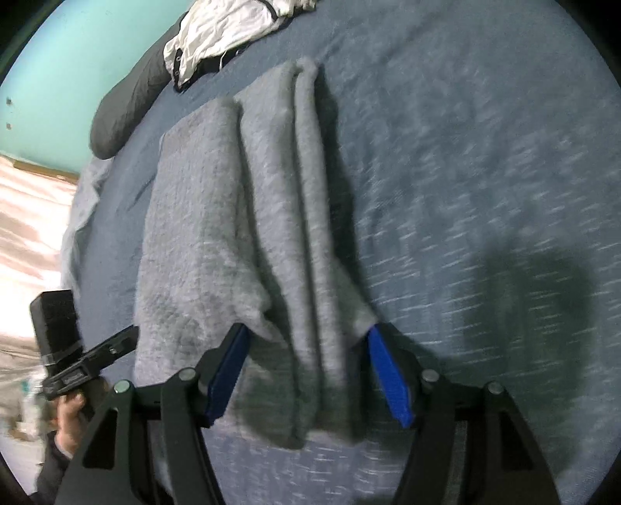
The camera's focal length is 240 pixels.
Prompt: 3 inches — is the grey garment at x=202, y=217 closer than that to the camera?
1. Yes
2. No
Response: 2

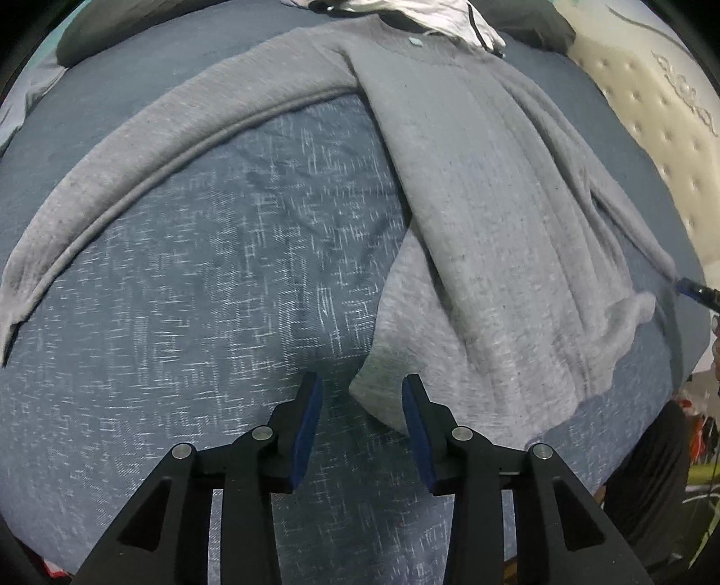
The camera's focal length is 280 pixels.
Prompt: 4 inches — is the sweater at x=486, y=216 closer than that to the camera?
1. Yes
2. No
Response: 2

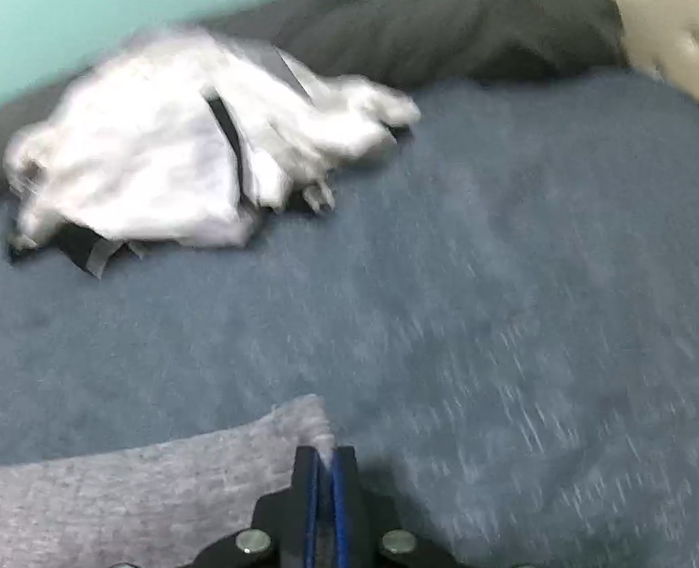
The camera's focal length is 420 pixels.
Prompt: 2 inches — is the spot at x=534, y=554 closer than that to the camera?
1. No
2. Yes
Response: 1

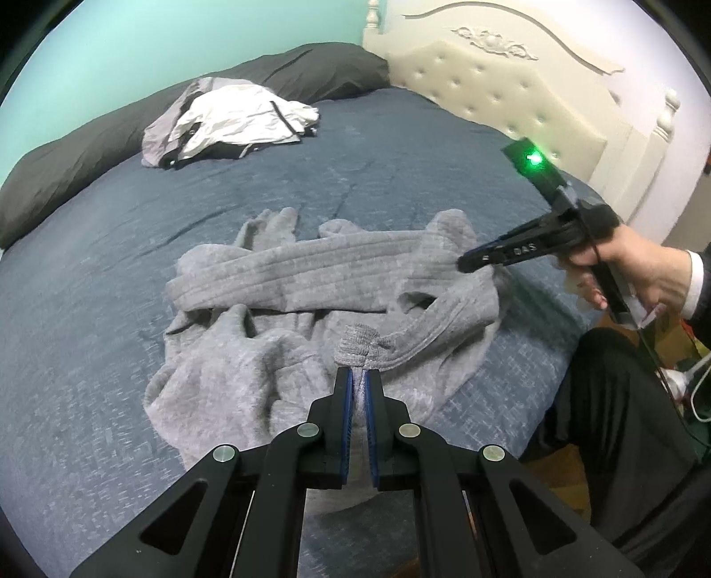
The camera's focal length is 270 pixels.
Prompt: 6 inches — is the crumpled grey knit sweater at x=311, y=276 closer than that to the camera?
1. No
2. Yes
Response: 1

